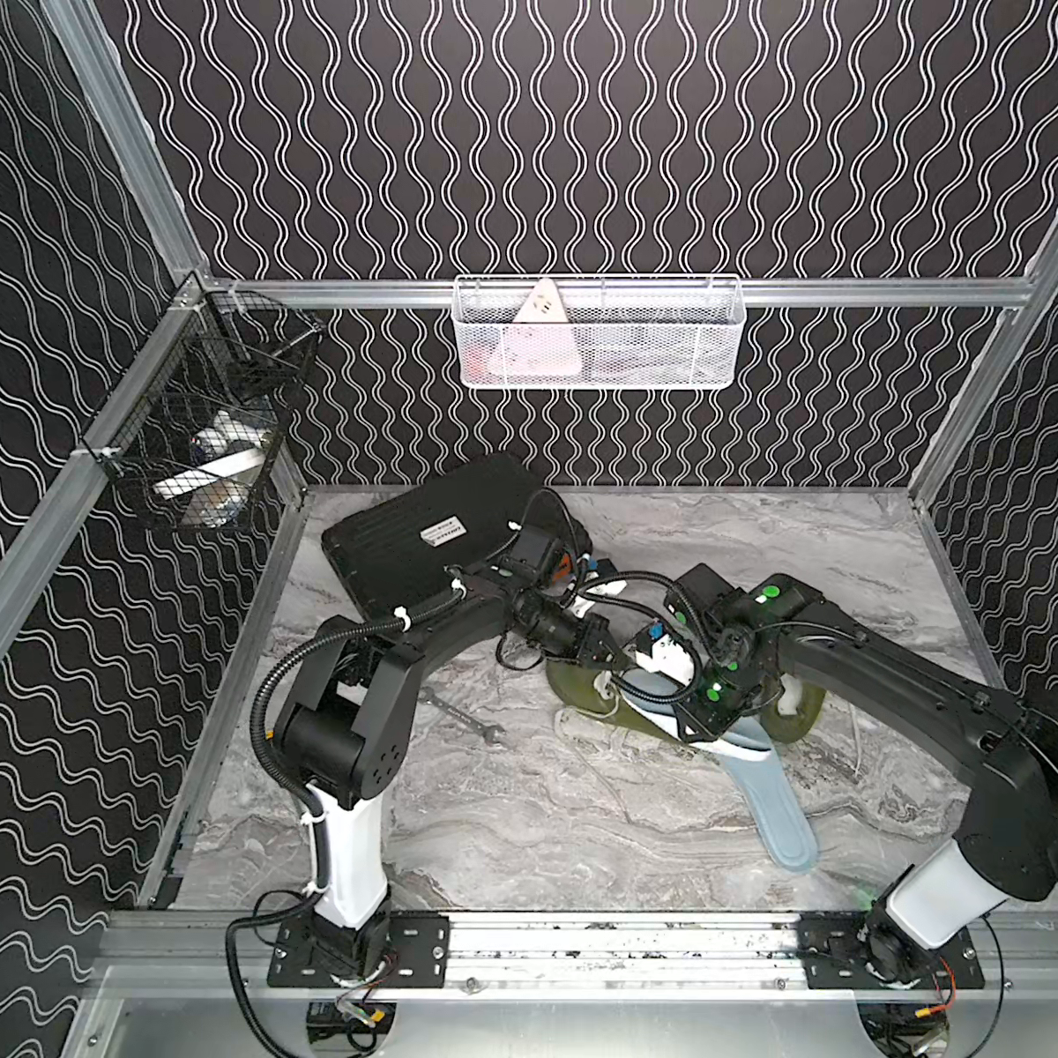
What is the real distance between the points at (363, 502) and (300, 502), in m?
0.132
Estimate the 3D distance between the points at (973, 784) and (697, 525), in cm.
76.3
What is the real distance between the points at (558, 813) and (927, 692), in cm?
52.4
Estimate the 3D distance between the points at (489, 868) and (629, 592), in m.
0.391
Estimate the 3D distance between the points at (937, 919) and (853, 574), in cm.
60.8
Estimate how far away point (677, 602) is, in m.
0.694
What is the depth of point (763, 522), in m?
1.191
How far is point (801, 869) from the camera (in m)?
0.815
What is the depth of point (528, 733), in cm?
93.1
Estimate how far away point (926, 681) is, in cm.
50.3
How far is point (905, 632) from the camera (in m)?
1.038
